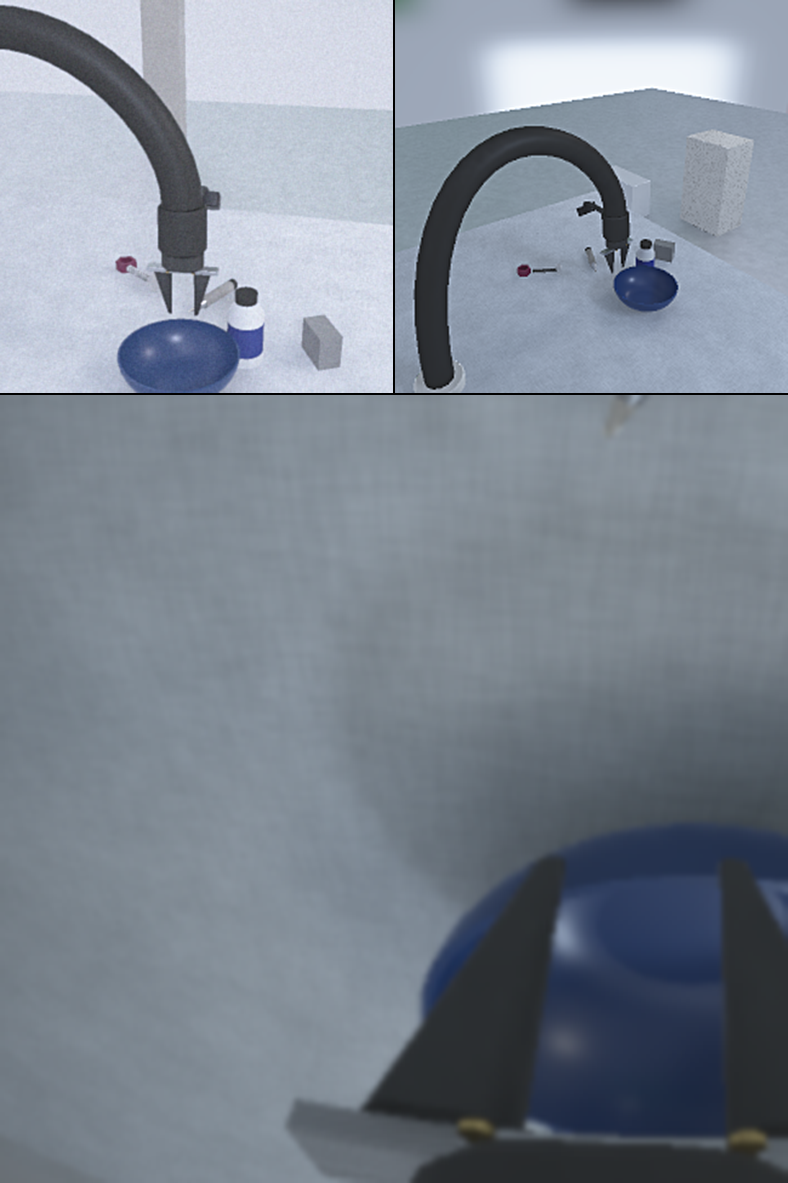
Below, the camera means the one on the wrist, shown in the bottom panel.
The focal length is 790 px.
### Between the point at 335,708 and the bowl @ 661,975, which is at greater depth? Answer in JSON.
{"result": "bowl @ 661,975"}

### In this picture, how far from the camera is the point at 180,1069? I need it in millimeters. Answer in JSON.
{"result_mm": 441}

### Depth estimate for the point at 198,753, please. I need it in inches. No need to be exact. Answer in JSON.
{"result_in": 10}

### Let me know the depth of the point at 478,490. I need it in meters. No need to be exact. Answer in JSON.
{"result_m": 0.16}

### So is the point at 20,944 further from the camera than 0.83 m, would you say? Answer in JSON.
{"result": false}

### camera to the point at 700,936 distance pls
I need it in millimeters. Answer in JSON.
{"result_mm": 231}

